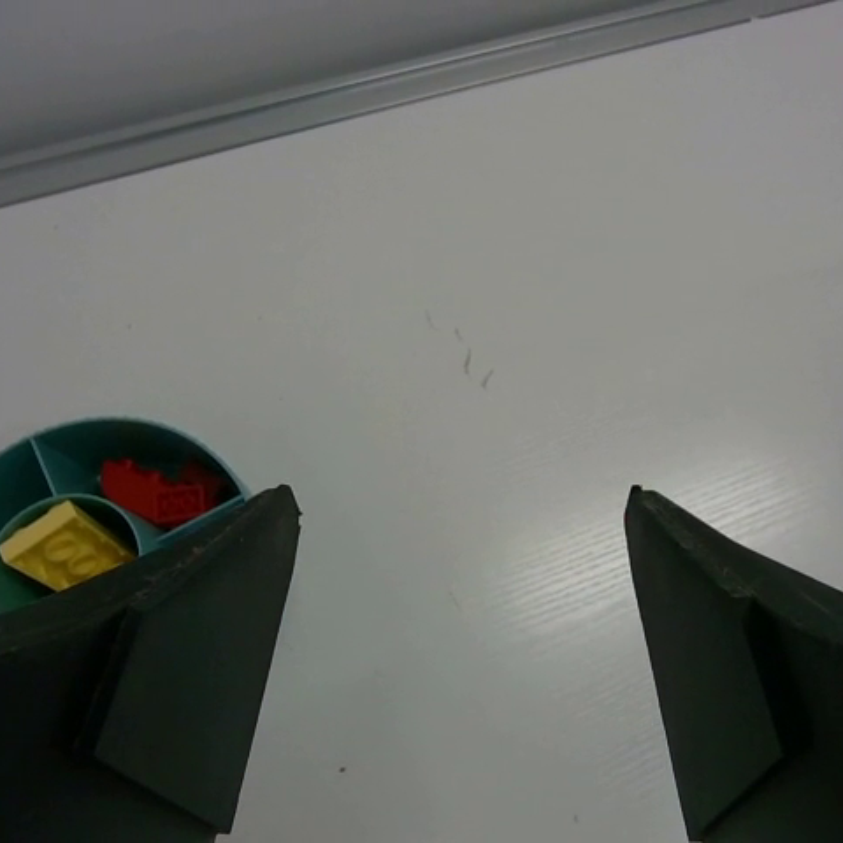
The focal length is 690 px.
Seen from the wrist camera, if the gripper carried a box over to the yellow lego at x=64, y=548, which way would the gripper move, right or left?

left

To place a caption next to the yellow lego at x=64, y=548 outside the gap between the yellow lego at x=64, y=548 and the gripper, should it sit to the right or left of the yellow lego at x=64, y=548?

left

